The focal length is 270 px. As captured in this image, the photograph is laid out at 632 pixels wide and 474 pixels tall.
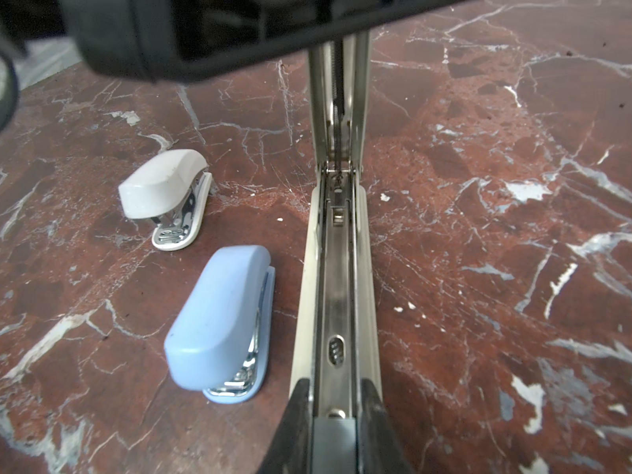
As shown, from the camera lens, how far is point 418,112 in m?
0.20

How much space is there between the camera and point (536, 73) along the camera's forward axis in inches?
7.85

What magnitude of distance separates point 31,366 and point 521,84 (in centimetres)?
34.8

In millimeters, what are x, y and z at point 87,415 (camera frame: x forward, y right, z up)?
(123, -100, -74)

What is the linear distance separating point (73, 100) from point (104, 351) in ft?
1.05

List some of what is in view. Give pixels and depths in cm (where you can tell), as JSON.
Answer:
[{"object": "long cream stapler", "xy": [336, 287]}, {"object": "small white stapler", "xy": [162, 189], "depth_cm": 14.9}, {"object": "small blue stapler", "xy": [219, 320], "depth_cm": 9.6}]

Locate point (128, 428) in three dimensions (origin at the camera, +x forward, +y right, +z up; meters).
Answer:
(0.117, -0.079, -0.076)

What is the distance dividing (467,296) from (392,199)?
6.5 centimetres

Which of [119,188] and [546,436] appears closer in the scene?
[546,436]

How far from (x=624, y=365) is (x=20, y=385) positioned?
0.26 meters

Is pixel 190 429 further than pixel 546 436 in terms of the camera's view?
Yes

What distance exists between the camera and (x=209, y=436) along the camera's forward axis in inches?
4.30

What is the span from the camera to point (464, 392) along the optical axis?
9.9cm

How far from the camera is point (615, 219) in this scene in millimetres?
124

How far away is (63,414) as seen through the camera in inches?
4.95

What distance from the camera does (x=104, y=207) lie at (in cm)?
20.3

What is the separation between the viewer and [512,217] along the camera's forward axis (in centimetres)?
13.6

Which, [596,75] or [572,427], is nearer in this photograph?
[572,427]
